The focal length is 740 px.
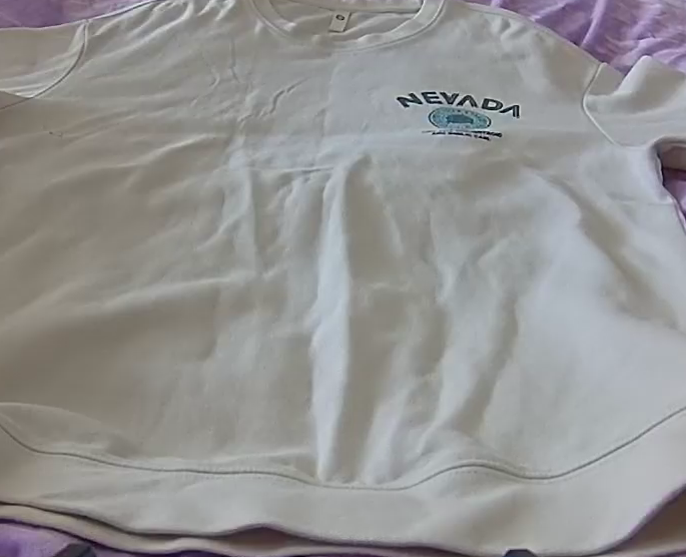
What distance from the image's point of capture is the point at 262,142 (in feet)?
1.67

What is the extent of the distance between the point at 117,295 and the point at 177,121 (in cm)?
19.8

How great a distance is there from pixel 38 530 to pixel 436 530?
151mm

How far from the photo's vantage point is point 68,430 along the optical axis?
12.71 inches

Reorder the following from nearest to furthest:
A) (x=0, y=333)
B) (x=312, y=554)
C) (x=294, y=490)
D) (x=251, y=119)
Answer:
1. (x=312, y=554)
2. (x=294, y=490)
3. (x=0, y=333)
4. (x=251, y=119)

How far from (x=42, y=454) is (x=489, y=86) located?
46.1 cm

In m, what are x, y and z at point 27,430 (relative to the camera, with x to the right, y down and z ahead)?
(-0.142, 0.066, 0.314)

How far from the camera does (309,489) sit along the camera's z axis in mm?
281

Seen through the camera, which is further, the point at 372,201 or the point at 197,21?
the point at 197,21

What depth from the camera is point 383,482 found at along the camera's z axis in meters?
0.29

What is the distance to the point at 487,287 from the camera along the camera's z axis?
39.9cm

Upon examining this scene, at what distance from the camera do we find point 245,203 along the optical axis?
1.422 ft

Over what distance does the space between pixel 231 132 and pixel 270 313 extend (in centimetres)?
19.1

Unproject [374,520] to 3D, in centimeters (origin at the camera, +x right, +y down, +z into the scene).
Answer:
(1.2, 8.5, 25.8)

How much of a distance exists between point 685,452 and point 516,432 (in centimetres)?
7.8

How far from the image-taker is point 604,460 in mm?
273

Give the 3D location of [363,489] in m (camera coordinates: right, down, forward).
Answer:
(0.008, 0.080, 0.280)

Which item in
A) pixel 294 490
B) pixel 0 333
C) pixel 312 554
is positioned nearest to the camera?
pixel 312 554

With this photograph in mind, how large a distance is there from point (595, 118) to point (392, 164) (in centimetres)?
18.7

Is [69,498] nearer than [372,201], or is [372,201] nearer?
[69,498]

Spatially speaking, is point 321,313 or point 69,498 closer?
point 69,498

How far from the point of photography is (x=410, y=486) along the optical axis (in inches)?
11.13

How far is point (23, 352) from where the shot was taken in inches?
13.72
